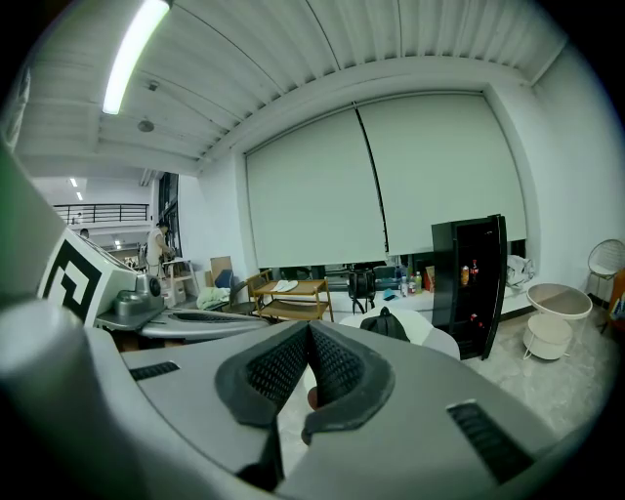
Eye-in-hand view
In this image, the depth of the spot at pixel [221, 119] is roughly 4.6 ft.
The estimated distance from the spot at pixel [200, 190] to the spot at pixel [290, 152] is 5.9 ft.
Seen from the camera, the spot at pixel [200, 190] lies at a depth of 7.2 ft.
The spot at pixel [277, 273] is at a depth of 7.9 ft.
The camera is separated from the spot at pixel [247, 221] by 6.3 ft.
Comparing how far the spot at pixel [384, 257] and the spot at pixel [290, 152] are from the camera, the nearer is the spot at pixel [384, 257].
As the crow flies, the spot at pixel [221, 119] to the spot at pixel [247, 221] is 4.8 ft.
The camera depth at the spot at pixel [387, 259] is 4.3 ft.
